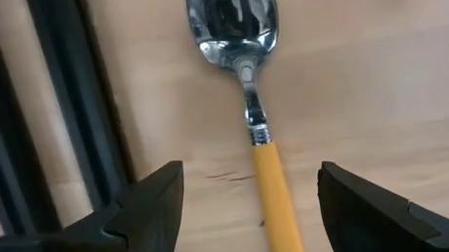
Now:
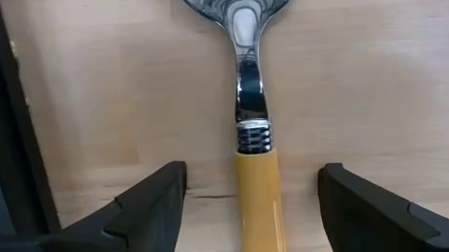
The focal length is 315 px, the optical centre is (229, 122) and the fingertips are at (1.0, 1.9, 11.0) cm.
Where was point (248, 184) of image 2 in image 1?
[262, 164]
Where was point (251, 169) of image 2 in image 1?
[261, 156]
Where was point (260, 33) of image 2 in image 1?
[256, 73]
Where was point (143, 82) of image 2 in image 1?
[190, 110]
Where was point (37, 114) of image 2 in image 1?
[130, 137]
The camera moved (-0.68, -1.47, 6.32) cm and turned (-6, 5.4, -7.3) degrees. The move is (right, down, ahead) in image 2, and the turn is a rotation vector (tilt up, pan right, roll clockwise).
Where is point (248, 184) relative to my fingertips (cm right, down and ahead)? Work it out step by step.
In image 1: (262, 164)
Lens distortion: small
Corrected for the turn = (262, 164) rotated by (6, -5.4, 7.3) degrees = (229, 133)
Disparity in y = 133 - 184 = -51 px
Pixels from centre = 133 - 122 = 11 px
Depth = (focal length × move down - pixels from centre × move ahead) / disparity = (315 × (-1.47) - 11 × 6.32) / (-51) = (-463.05 - 69.52) / (-51) = -532.57 / (-51) = 10.4 cm
Right of the camera = (x - centre x) × depth / focal length = (248 - 229) × 10.4 / 315 = 0.6 cm
Down from the camera = (y - centre y) × depth / focal length = (184 - 122) × 10.4 / 315 = 2.0 cm
From the fingertips = (right, down, depth) - fingertips = (0.6, 2.0, 10.4) - (1.0, 1.9, 11.0) = (-0.4, 0.1, -0.6) cm
Between the fingers? yes
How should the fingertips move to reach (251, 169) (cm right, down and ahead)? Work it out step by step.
In image 1: (261, 156)
Lens distortion: small
Corrected for the turn = (261, 156) rotated by (6, -5.4, 7.3) degrees = (229, 125)
Disparity in y = 125 - 169 = -44 px
Pixels from centre = 125 - 122 = 3 px
Depth = (focal length × move down - pixels from centre × move ahead) / disparity = (315 × (-1.47) - 3 × 6.32) / (-44) = (-463.05 - 18.96) / (-44) = -482.01 / (-44) = 11.0 cm
Right of the camera = (x - centre x) × depth / focal length = (251 - 229) × 11.0 / 315 = 0.8 cm
Down from the camera = (y - centre y) × depth / focal length = (169 - 122) × 11.0 / 315 = 1.6 cm
From the fingertips = (right, down, depth) - fingertips = (0.8, 1.6, 11.0) - (1.0, 1.9, 11.0) = (-0.2, -0.3, 0.0) cm
Between the fingers? yes
